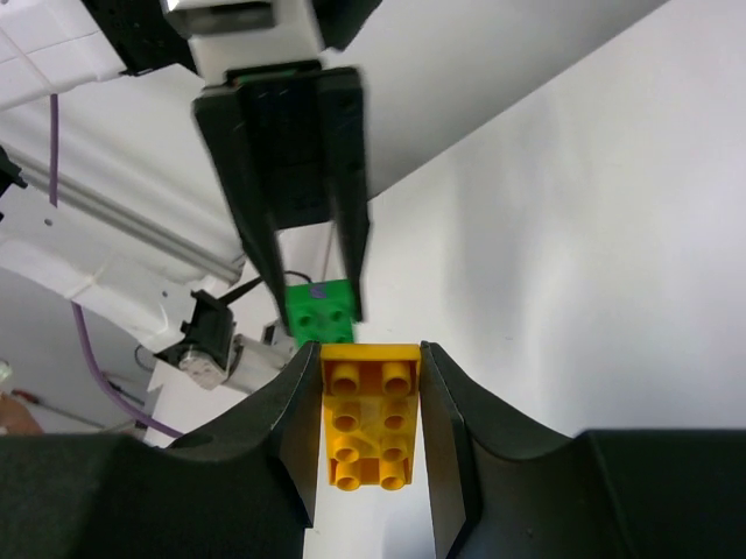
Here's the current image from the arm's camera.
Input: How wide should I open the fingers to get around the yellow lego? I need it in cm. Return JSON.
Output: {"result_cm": 1.7}
